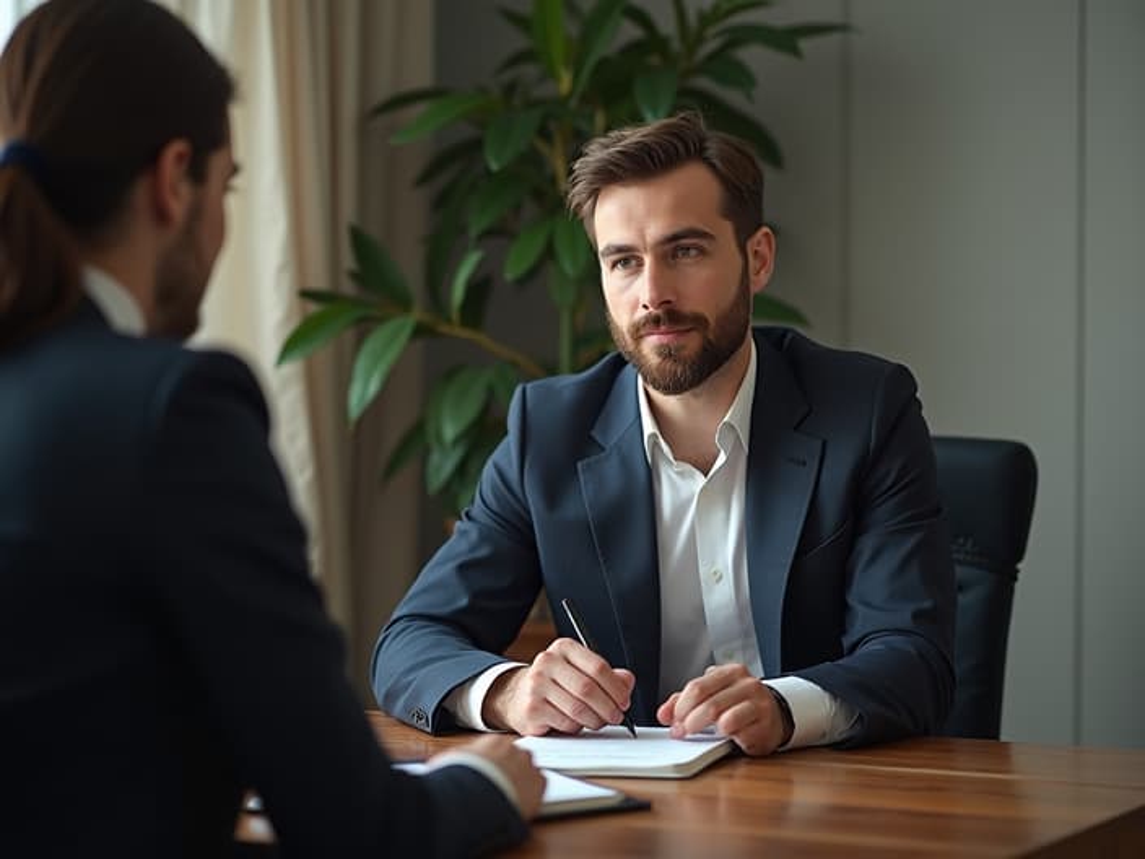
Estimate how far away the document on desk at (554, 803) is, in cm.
186.0
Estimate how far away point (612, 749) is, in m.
2.00
